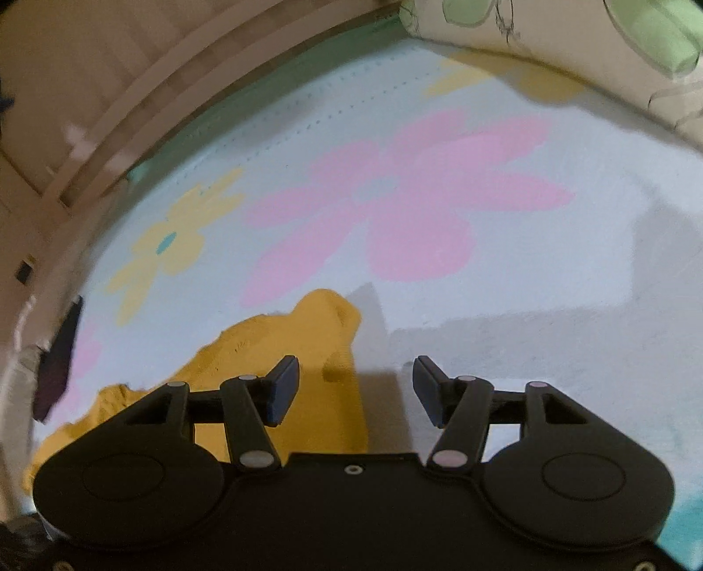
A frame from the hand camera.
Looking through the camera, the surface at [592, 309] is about 117 millimeters away.
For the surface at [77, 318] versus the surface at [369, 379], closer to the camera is the surface at [369, 379].
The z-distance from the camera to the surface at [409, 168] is 222 millimeters.
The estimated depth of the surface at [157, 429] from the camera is 60 millimeters.
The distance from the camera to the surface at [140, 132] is 753 millimeters.
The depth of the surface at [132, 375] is 266 millimeters.
